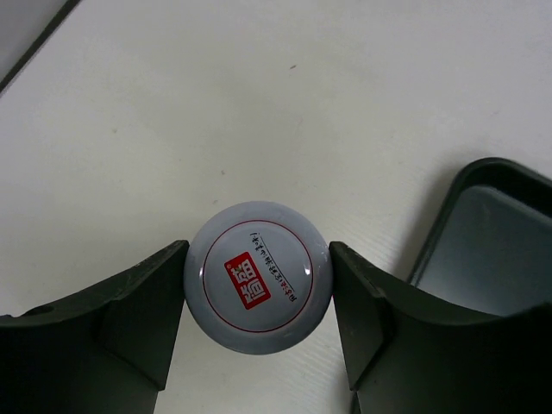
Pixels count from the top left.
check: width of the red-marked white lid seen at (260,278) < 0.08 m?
Yes.
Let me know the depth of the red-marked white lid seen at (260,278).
~0.133 m.
